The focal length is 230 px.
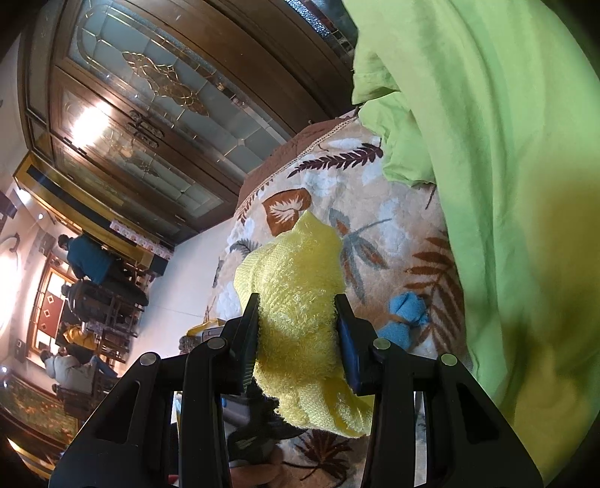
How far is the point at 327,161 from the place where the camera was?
0.450 m

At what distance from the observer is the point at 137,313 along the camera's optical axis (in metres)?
2.601

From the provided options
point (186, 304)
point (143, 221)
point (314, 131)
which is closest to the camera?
point (314, 131)

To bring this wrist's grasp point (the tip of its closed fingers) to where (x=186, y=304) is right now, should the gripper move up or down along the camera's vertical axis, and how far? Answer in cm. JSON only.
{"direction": "down", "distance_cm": 43.0}

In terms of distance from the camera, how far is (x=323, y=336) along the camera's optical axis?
9.2 centimetres

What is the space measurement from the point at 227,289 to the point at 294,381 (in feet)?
1.409

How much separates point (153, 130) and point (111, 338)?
9.959 ft

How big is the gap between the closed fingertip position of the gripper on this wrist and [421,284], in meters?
0.175

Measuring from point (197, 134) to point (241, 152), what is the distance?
0.277m

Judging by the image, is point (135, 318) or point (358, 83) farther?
point (135, 318)

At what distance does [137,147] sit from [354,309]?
1650 mm

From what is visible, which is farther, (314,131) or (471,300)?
(314,131)

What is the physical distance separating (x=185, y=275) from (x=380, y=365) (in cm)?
212.5

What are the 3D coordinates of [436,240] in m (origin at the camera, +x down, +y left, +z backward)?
(-0.007, -0.164, -0.238)

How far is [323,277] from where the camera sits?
115mm

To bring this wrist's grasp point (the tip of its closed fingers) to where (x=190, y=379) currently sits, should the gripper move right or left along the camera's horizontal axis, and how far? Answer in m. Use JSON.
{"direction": "left", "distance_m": 0.033}

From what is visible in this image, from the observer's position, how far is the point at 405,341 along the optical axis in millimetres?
200

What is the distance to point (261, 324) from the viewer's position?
0.100 m

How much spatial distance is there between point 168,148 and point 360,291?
1421 millimetres

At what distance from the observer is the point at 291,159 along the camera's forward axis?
1.777 ft

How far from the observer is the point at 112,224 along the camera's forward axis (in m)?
2.005

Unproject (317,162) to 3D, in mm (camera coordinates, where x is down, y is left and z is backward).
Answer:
(-177, -42, -472)

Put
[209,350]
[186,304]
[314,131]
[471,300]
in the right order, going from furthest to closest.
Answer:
1. [186,304]
2. [314,131]
3. [471,300]
4. [209,350]

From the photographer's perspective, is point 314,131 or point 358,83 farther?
point 314,131

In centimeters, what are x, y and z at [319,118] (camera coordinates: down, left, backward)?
(-55.0, -9.6, -89.8)

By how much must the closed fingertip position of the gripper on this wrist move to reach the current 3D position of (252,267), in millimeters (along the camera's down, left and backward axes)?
(-24, 27, -3)

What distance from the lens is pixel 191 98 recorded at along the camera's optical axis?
87.3cm
